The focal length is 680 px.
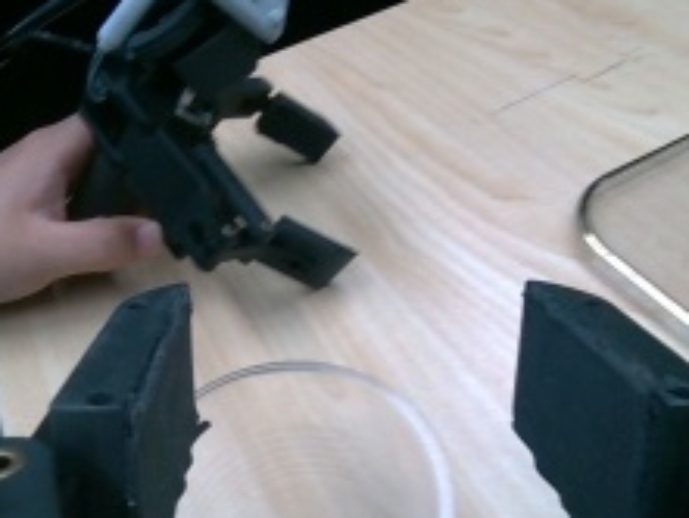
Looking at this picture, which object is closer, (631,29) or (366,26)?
(631,29)

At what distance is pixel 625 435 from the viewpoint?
0.077 metres

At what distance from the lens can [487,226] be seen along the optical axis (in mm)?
325

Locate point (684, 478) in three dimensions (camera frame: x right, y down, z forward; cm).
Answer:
(3.6, 2.4, 7.4)

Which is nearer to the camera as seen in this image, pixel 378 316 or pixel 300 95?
pixel 378 316

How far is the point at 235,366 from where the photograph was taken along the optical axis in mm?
281

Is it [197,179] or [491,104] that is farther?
[491,104]

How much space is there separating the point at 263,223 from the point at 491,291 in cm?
10.2

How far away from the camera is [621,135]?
0.361 m

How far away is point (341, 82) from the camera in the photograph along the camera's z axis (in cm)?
43.3

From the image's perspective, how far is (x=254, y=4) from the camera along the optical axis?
0.807 feet

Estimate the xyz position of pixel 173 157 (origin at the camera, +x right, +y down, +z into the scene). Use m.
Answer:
(-0.066, -0.039, 0.256)

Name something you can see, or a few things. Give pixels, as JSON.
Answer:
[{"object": "cup", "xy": [325, 457]}]

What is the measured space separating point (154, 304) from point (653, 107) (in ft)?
1.152

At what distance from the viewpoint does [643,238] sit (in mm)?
306

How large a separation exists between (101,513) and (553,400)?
0.060 metres

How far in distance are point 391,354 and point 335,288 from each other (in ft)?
0.148

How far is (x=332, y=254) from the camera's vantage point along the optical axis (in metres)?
0.288
